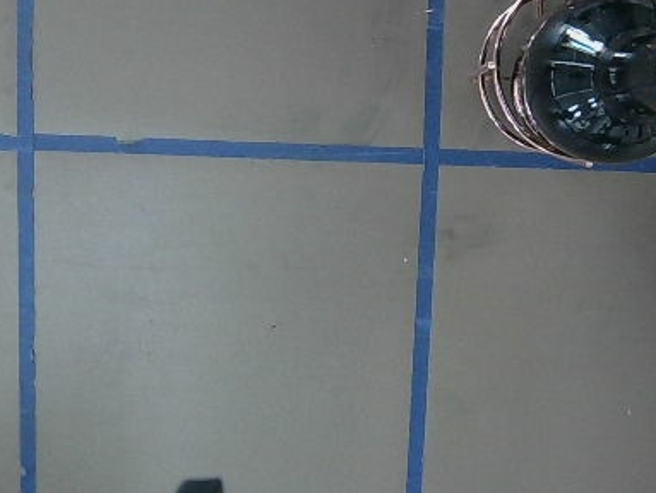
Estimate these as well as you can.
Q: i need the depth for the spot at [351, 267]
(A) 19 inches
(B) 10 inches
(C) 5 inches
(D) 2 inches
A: A
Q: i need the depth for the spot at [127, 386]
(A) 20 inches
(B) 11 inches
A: A
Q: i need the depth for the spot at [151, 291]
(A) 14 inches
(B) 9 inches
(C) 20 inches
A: C
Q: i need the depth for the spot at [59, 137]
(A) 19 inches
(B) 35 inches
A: A
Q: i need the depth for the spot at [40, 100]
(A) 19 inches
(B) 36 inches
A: A
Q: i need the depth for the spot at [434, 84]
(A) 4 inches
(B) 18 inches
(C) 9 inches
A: B
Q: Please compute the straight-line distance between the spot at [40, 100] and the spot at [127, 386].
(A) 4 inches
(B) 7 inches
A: B
